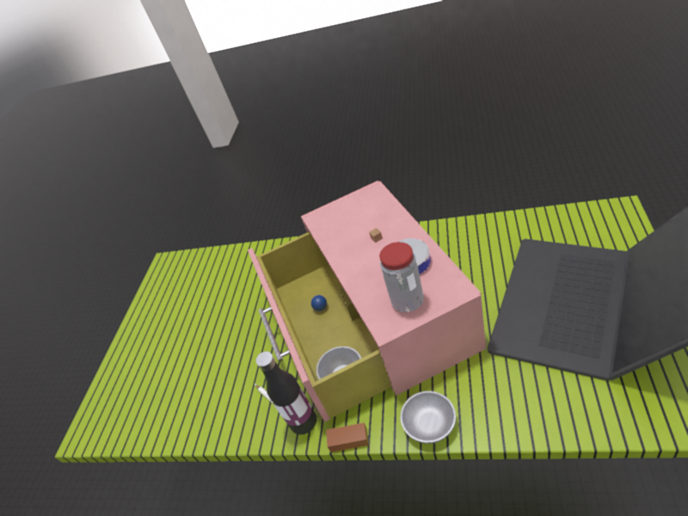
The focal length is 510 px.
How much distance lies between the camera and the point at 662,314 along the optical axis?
0.894 meters

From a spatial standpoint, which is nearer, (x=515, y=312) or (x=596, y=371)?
(x=596, y=371)

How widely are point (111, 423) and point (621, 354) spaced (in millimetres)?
1096

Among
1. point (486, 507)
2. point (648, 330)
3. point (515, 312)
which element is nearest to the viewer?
point (648, 330)

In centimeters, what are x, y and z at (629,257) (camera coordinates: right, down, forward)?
(62.5, -0.1, 111.4)

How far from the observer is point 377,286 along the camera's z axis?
1029 millimetres

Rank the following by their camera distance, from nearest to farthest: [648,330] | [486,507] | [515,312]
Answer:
1. [648,330]
2. [515,312]
3. [486,507]

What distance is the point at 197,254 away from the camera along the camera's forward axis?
1.542 metres

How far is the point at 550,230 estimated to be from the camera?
1255 millimetres

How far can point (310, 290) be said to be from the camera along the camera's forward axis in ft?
4.255

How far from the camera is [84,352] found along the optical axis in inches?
102.11

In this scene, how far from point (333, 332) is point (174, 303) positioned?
50.4 centimetres

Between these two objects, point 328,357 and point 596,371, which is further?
point 328,357

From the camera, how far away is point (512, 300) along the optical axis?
3.683 feet

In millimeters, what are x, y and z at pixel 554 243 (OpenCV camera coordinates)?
(500, -34, 1207)

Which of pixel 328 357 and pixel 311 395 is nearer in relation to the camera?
pixel 311 395

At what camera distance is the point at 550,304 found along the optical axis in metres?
1.089

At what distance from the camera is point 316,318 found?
4.021 feet

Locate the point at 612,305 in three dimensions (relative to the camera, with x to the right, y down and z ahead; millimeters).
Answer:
(556, 99, 1051)

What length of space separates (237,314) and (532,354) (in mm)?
722

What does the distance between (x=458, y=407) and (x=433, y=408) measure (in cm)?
4.8

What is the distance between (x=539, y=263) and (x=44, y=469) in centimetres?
216.6

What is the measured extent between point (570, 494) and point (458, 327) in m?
0.991
